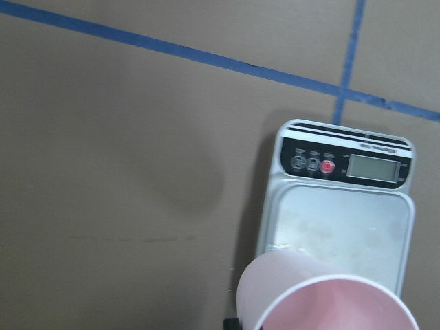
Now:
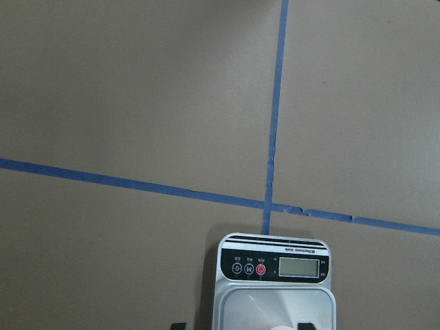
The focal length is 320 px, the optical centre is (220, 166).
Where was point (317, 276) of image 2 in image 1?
[393, 180]
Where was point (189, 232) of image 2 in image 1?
[242, 115]
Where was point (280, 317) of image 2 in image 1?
[345, 223]
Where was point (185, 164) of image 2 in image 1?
[243, 28]
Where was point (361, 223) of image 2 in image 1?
out of view
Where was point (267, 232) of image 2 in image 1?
[339, 124]
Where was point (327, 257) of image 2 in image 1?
[410, 160]
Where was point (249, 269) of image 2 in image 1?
[312, 164]
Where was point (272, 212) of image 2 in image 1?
[347, 101]
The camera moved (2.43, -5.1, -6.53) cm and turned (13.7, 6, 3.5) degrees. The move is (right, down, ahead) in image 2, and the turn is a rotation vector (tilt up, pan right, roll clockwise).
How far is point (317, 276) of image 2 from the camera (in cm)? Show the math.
In image 1: (393, 180)
Lens distortion: small
With the camera's turn undone = (393, 180) rotated by (-13.7, -6, -3.5) degrees = (360, 247)
Shift in x = 360 - 317 = 43 px
Pixels from centre = 360 - 220 = 140 px
Depth = (focal length · move right - pixels from centre · move ahead) / shift = (320 · 2.43 - 140 · (-6.53)) / 43 = (777.6 - (-914.2)) / 43 = 1691.8 / 43 = 39.3 cm
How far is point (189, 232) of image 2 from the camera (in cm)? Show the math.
In image 1: (242, 115)
Lens distortion: small
With the camera's turn undone = (242, 115) rotated by (-13.7, -6, -3.5) degrees = (207, 192)
Shift in y = 192 - 232 = -40 px
Pixels from centre = 192 - 166 = 26 px
Depth = (focal length · move down - pixels from centre · move ahead) / shift = (320 · (-5.1) - 26 · (-6.53)) / (-40) = (-1632 - (-169.78)) / (-40) = -1462.22 / (-40) = 36.6 cm
